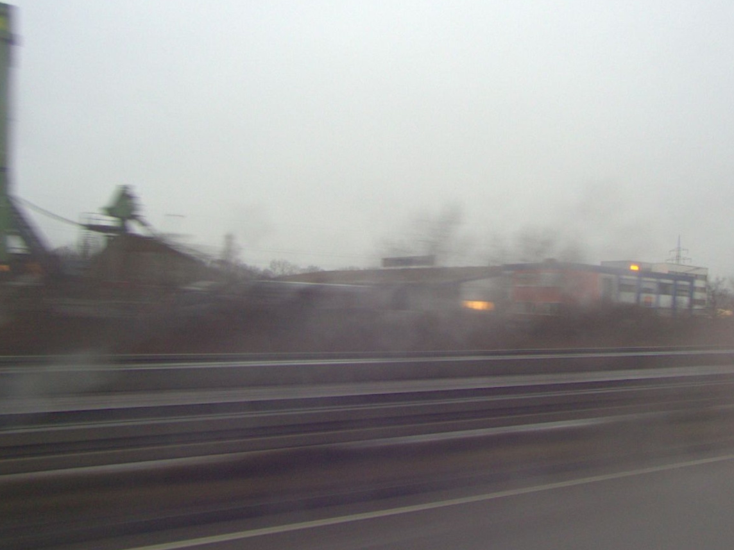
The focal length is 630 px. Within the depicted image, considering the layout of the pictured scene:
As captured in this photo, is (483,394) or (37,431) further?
(483,394)

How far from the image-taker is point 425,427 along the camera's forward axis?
6.46 meters

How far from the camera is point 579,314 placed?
116ft

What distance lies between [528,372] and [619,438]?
1409 millimetres

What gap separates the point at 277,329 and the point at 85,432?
55.1 ft

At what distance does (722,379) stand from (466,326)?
68.2 ft

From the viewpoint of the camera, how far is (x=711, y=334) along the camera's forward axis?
1327 inches

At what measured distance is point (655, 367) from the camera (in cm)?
896

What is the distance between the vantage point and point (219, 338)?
65.8 ft

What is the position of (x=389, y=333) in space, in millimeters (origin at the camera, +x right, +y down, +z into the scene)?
(843, 2026, 22764)

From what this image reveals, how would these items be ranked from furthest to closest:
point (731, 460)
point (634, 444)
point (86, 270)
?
point (86, 270) → point (634, 444) → point (731, 460)

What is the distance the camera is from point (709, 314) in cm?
4451

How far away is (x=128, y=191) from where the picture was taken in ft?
204

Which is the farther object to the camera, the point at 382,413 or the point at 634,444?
the point at 634,444

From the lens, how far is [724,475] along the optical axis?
6.43 metres

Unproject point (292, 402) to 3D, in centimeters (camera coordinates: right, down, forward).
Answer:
(-78, 130, 658)

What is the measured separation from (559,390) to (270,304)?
732 inches

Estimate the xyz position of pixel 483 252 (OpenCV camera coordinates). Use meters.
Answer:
(6.36, -1.14, 34.39)

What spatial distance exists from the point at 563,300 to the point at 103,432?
3229 cm

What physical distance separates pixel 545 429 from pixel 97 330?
1452 centimetres

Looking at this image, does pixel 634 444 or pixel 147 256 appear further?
pixel 147 256

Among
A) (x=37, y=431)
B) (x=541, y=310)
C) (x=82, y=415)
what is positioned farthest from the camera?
(x=541, y=310)

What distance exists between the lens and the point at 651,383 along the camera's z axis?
329 inches
